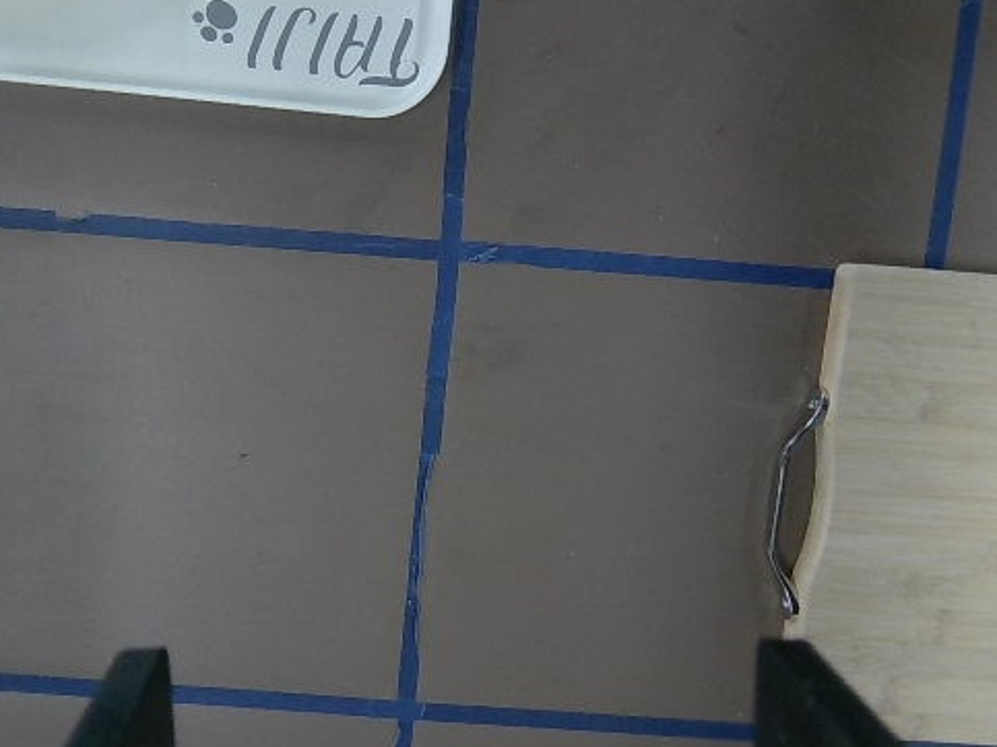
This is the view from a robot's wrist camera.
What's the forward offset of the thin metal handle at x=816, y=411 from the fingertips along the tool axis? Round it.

Looks like 31 centimeters.

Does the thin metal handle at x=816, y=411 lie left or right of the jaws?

Right, no doubt.

